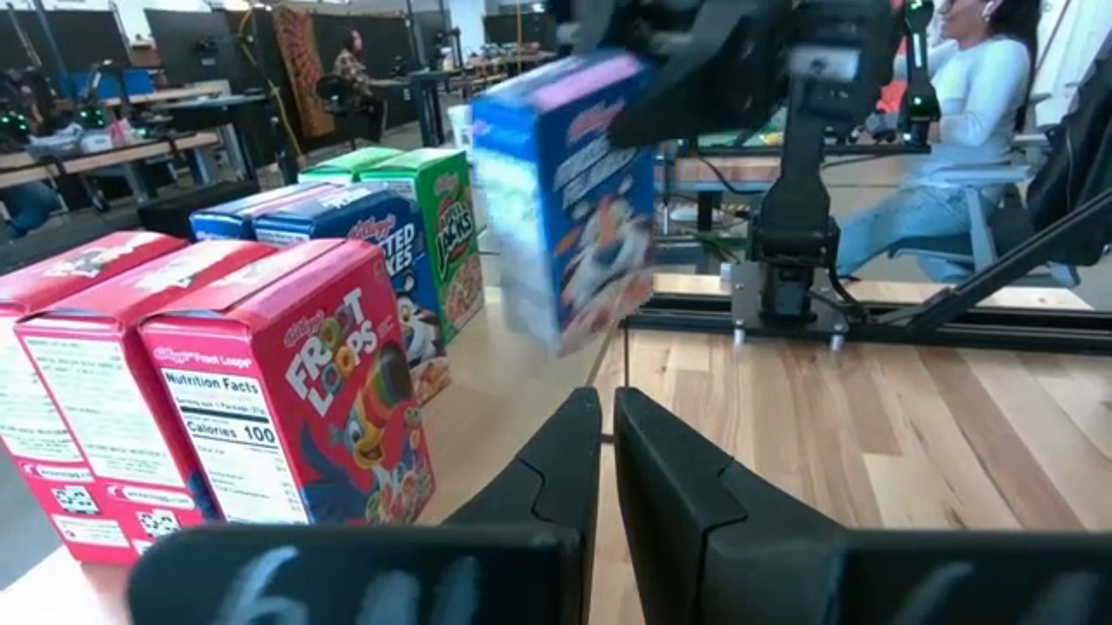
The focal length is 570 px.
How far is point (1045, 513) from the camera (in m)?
0.410
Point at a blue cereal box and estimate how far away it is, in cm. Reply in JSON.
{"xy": [360, 214], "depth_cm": 26.6}
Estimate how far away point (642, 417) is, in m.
0.089
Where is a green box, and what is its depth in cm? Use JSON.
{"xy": [426, 174], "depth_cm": 36.3}
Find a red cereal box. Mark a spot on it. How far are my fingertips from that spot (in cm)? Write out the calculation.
Where the fingertips would meet: at (611, 416), depth ≈ 11.0 cm
Red cereal box: at (275, 348), depth ≈ 16.3 cm
Forward = object depth − fingertip depth = 16.3 − 11.0 = 5.3 cm
Right of the fingertips ≈ -9.3 cm
Down from the fingertips ≈ -1.0 cm
Total distance = √(forward² + right² + down²) = √(5.3² + (-9.3)² + (-1.0)²) = 10.8 cm
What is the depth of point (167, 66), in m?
3.865
